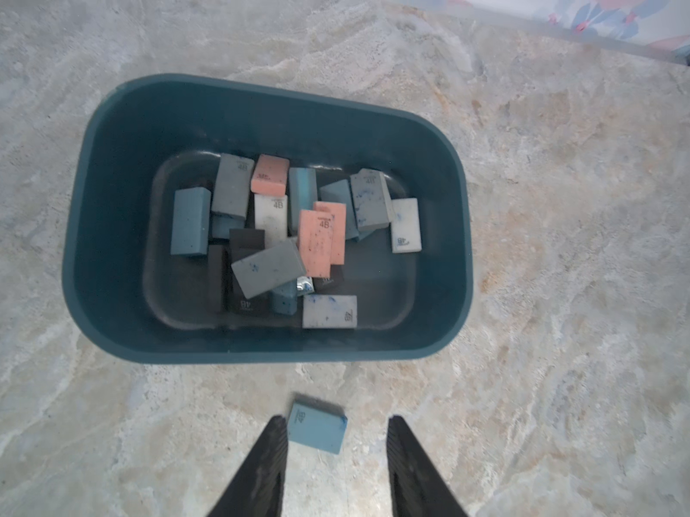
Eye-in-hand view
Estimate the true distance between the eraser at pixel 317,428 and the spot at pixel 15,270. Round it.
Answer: 0.24 metres
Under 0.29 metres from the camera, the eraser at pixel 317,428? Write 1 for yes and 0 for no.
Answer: 1
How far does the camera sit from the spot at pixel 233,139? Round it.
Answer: 0.23 metres
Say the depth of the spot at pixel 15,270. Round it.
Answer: 0.20 metres
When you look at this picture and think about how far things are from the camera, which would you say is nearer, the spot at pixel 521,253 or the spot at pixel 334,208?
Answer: The spot at pixel 334,208
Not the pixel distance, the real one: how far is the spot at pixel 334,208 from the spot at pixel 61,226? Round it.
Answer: 0.20 metres
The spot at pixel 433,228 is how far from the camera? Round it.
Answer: 0.25 metres
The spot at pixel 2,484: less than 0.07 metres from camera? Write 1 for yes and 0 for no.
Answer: 0
